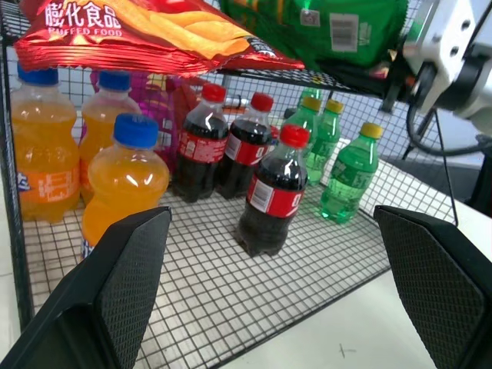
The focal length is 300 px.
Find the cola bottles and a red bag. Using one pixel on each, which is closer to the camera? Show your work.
Cola bottles: at (268, 191), depth ≈ 31.3 cm
Red bag: at (145, 35), depth ≈ 13.8 cm
Comparison: 13.8 < 31.3
Closer to the camera: red bag
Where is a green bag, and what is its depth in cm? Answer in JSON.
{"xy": [331, 27], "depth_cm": 25.1}
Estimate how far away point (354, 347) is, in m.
0.280
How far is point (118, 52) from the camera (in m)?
0.127
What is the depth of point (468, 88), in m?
0.243
